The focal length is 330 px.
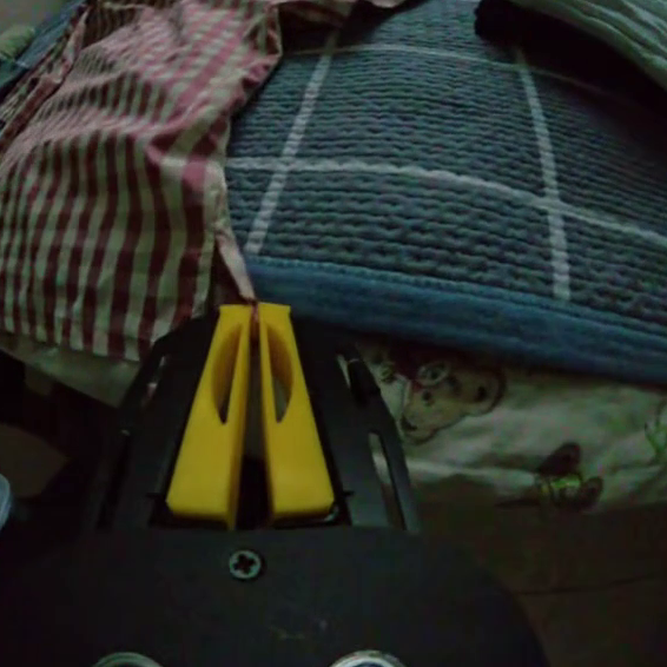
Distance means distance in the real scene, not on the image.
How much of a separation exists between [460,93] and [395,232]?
0.653 ft

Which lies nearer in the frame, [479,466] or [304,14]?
[479,466]

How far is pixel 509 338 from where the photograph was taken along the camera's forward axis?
21.3cm

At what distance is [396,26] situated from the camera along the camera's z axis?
1.081ft

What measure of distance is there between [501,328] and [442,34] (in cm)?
39.2

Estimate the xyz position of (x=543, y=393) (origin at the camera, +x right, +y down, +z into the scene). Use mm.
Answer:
(150, 43, 213)

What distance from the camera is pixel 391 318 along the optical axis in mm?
223

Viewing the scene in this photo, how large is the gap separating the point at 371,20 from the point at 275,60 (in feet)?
0.529

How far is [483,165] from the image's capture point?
0.256 meters

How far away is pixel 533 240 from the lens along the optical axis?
0.232 metres

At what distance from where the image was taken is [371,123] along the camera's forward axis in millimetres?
280

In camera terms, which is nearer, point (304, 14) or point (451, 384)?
point (451, 384)

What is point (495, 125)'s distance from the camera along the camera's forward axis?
0.268 meters

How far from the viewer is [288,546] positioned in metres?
0.049

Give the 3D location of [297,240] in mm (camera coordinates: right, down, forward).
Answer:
(-26, -71, 249)

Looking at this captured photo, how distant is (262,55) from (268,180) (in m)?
0.228

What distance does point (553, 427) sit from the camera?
0.671ft

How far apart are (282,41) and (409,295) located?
0.411 meters

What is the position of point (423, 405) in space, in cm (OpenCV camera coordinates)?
(6.2, 4.9, 22.2)

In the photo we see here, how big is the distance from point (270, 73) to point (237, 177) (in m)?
0.181
